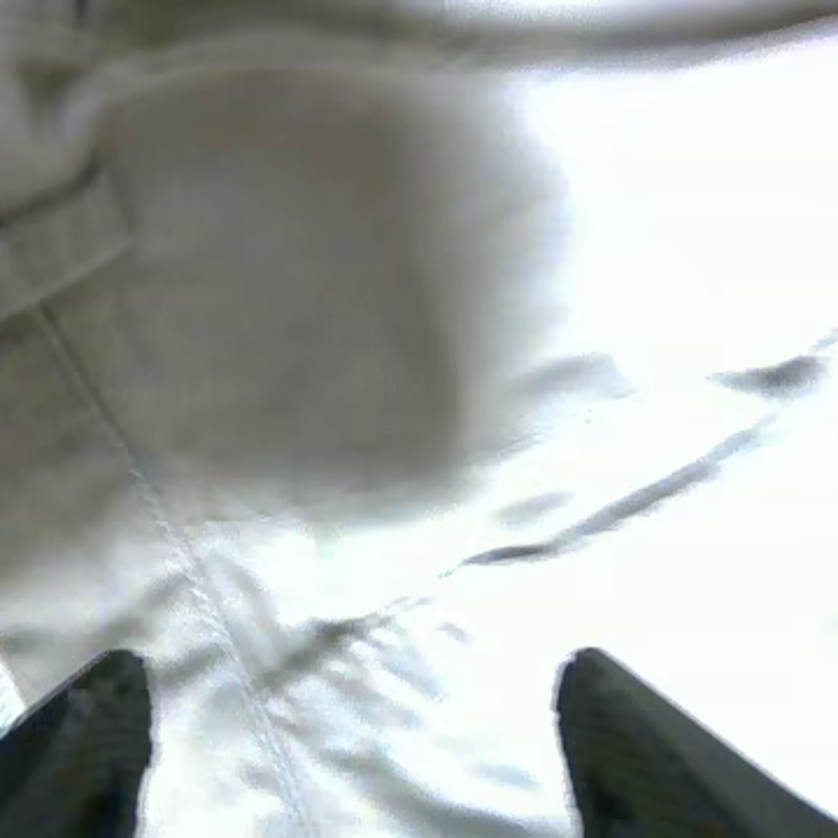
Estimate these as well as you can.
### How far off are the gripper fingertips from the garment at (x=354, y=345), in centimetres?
About 6.9 cm straight-line.

